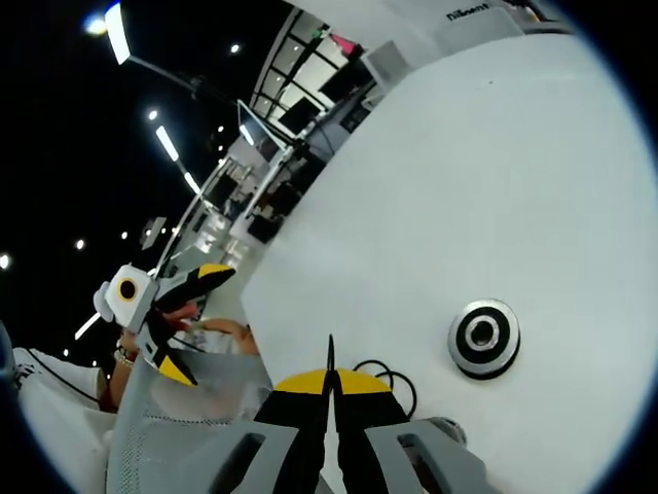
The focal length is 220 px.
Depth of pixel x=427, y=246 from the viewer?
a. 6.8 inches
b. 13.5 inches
a
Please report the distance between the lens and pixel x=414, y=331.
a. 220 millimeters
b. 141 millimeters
b
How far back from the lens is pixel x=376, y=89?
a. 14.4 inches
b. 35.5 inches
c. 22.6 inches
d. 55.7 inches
d
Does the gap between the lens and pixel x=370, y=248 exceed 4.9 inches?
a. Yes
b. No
a
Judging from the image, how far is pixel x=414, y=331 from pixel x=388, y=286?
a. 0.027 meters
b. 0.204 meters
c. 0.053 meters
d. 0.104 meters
c
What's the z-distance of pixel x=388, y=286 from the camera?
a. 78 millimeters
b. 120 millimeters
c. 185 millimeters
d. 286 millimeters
c
